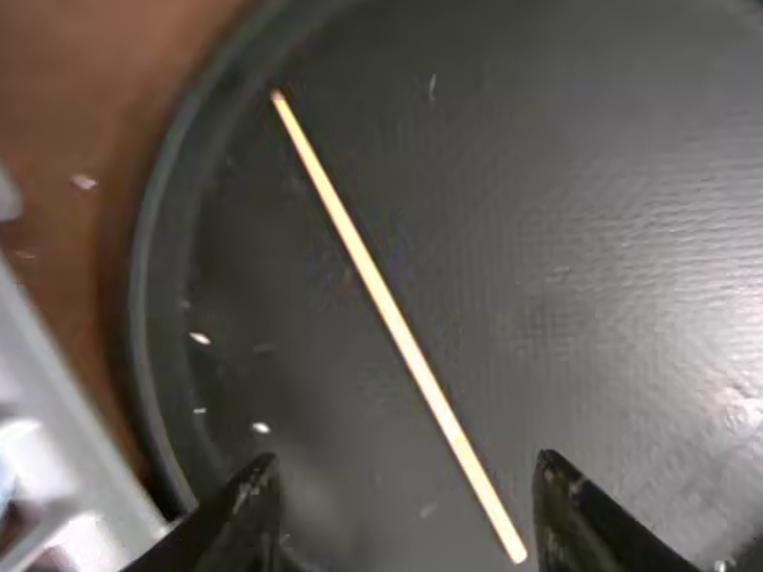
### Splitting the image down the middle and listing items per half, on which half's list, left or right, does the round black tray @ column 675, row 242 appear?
Right.

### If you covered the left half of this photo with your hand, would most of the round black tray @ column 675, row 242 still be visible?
Yes.

